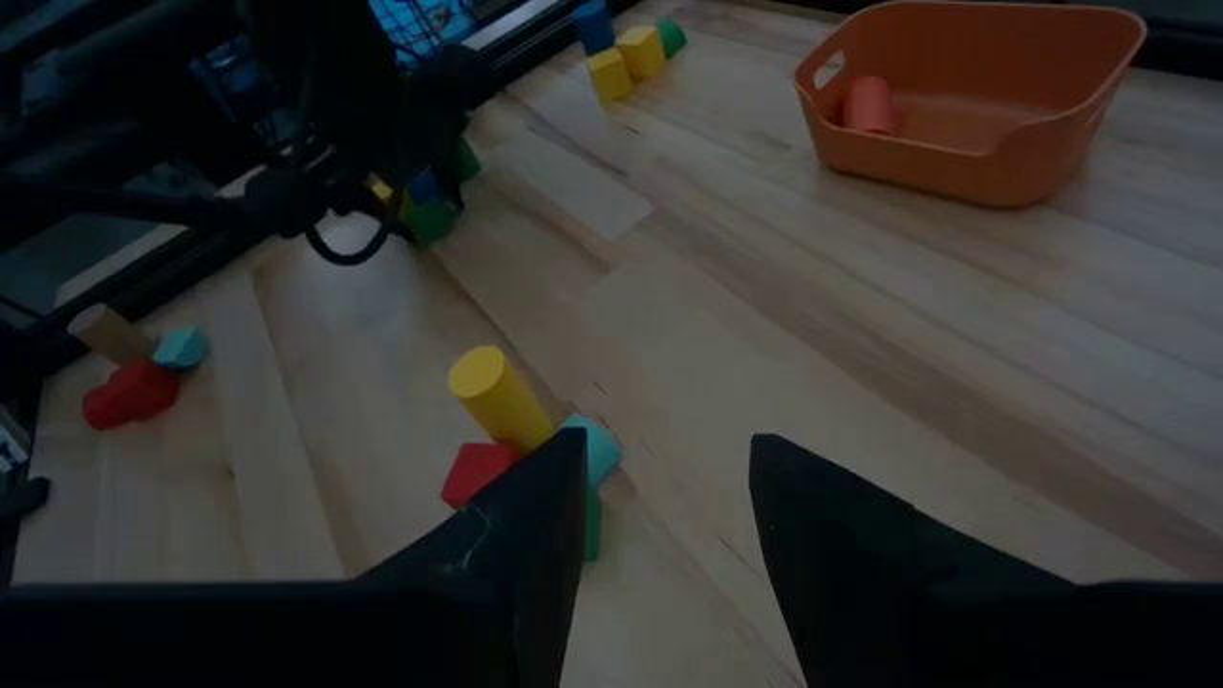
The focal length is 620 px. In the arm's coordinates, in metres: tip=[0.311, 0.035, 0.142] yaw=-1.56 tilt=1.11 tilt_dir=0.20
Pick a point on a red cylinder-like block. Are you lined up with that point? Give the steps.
Red cylinder-like block: at (868, 98)
Where the gripper would land, going straight down: (800, 673)
Offset right in the image ≈ 0.100 m
Offset up in the image ≈ 0.307 m
Image right, in the arm's axes = (cos(yaw), sin(yaw)) = (cos(-1.56), sin(-1.56)) = (0.011, -1.000)
Image up, in the arm's axes = (-sin(yaw), cos(yaw)) = (1.000, 0.011)
Move = offset right × image right + offset up × image up = 0.100 × (0.011, -1.000) + 0.307 × (1.000, 0.011) = (0.308, -0.097) m
New position = tip + move = (0.311, 0.035) + (0.308, -0.097) = (0.619, -0.062) m
Distance to move = √(0.308² + (-0.097)²) = 0.323 m
Lined up (within 0.02 m)? 0.323 ≥ 0.02, so no
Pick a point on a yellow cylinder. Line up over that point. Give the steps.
Yellow cylinder: at (490, 390)
Where the gripper would land, going straight down: (800, 673)
Offset right in the image ≈ -0.110 m
Offset up in the image ≈ 0.111 m
Image right, in the arm's axes = (cos(yaw), sin(yaw)) = (cos(-1.56), sin(-1.56)) = (0.011, -1.000)
Image up, in the arm's axes = (-sin(yaw), cos(yaw)) = (1.000, 0.011)
Move = offset right × image right + offset up × image up = -0.110 × (0.011, -1.000) + 0.111 × (1.000, 0.011) = (0.110, 0.111) m
New position = tip + move = (0.311, 0.035) + (0.110, 0.111) = (0.421, 0.146) m
Distance to move = √(0.110² + 0.111²) = 0.156 m
Already lined up (within 0.02 m)? 0.156 ≥ 0.02, so no
